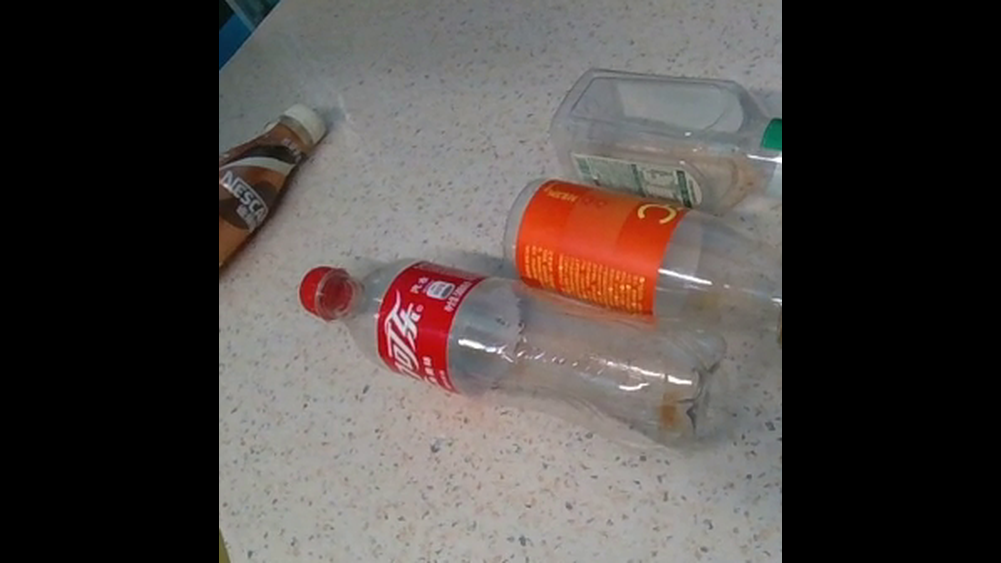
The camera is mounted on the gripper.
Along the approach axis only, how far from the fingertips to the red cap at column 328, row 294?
27.3 cm

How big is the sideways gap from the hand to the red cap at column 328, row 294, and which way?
left by 12.5 cm

